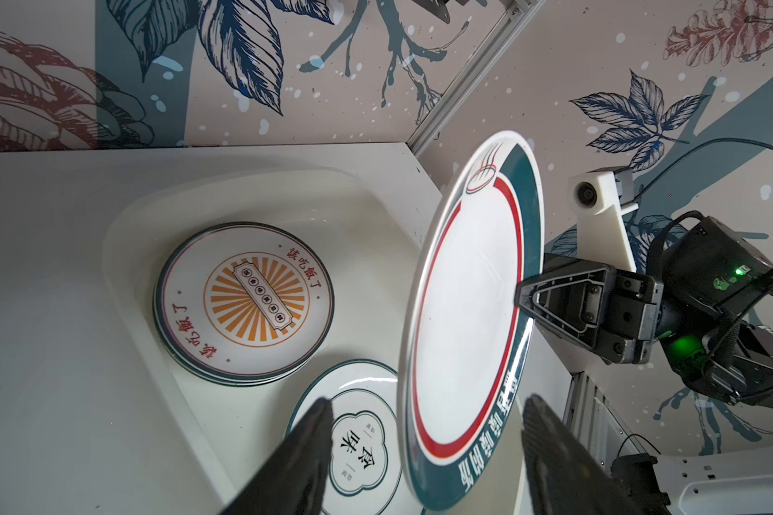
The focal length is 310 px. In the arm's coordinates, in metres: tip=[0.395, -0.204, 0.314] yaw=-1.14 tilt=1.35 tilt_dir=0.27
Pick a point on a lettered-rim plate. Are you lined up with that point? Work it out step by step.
Lettered-rim plate: pixel (242, 303)
Spot straight below the gripper: below the picture
Gap right in the picture ≈ -0.053 m
Gap up in the picture ≈ 0.173 m
Picture right, in the arm's axes = (cos(yaw), sin(yaw)) = (cos(-1.14), sin(-1.14)) = (0.418, -0.909)
Picture up, in the arm's axes = (-sin(yaw), cos(yaw)) = (0.909, 0.418)
Move = gap right × picture right + gap up × picture up = -0.053 × (0.418, -0.909) + 0.173 × (0.909, 0.418) = (0.135, 0.120) m
Target = tip + move = (0.395, -0.204) + (0.135, 0.120) = (0.530, -0.084) m
Distance to move = √(0.135² + 0.120²) = 0.181 m
Lined up (within 0.02 m)? 0.181 ≥ 0.02, so no
